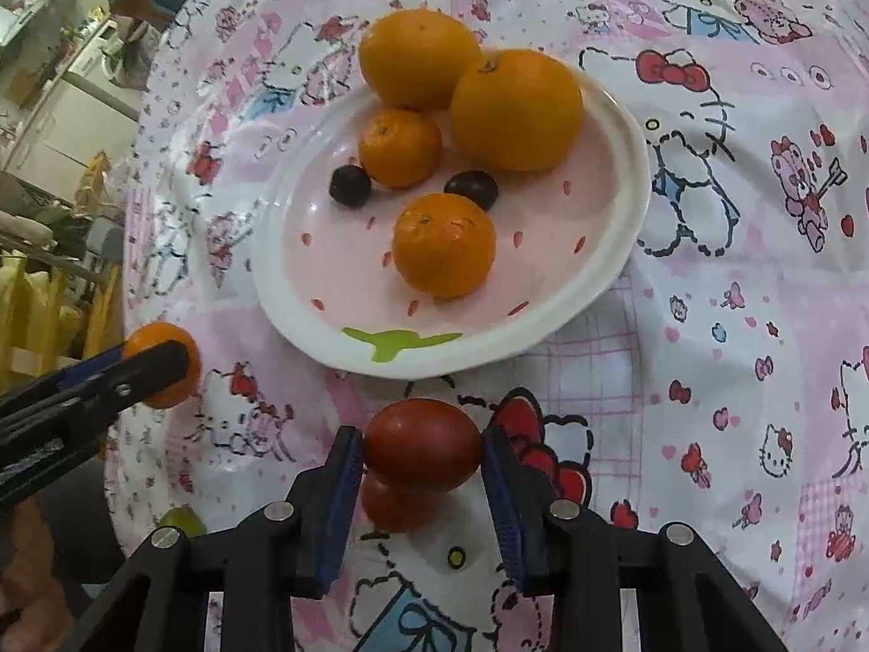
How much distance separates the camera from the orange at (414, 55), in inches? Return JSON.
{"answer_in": 6.0}
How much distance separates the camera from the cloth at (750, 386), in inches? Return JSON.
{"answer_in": 4.1}
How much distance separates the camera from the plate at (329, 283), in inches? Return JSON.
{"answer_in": 7.6}
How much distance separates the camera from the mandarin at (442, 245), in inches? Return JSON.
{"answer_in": 5.7}
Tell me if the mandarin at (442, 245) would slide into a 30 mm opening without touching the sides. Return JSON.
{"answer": false}
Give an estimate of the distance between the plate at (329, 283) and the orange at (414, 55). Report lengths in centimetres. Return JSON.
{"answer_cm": 12.2}
